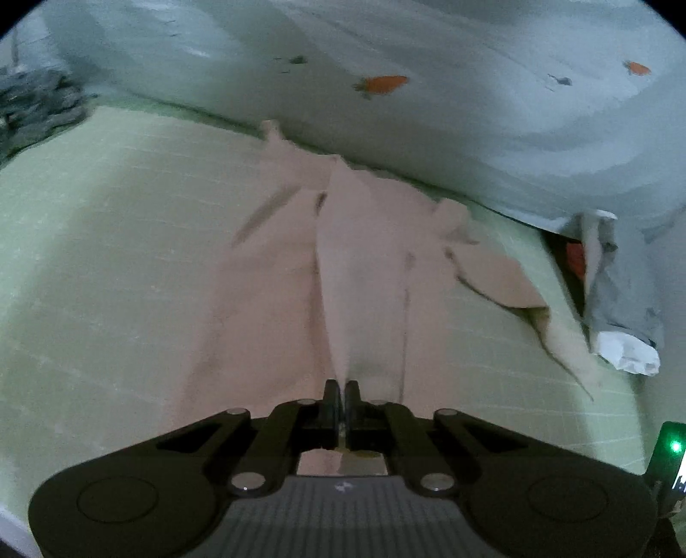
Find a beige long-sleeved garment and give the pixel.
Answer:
(364, 266)

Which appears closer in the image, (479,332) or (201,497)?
(201,497)

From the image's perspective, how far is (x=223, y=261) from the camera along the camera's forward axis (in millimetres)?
284

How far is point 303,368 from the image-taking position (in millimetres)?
243

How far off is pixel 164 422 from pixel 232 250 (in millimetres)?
176

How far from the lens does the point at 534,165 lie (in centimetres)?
47.4

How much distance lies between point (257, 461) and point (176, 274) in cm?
24.3

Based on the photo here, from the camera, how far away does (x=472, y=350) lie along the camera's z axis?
0.34 meters

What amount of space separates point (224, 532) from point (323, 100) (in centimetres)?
50.8

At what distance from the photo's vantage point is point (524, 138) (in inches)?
16.67

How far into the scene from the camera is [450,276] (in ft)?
1.31

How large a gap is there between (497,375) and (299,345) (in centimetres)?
23.2

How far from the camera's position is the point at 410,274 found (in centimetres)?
36.9

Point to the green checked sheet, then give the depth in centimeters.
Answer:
(107, 240), 24.7 centimeters

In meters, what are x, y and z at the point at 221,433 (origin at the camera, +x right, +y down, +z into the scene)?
(-0.034, 0.034, 0.077)

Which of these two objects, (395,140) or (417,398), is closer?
(417,398)

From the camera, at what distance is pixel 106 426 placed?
0.539 feet

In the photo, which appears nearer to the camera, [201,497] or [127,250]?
[201,497]

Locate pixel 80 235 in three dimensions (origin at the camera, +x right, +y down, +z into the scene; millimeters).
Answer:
(-272, -76, 235)
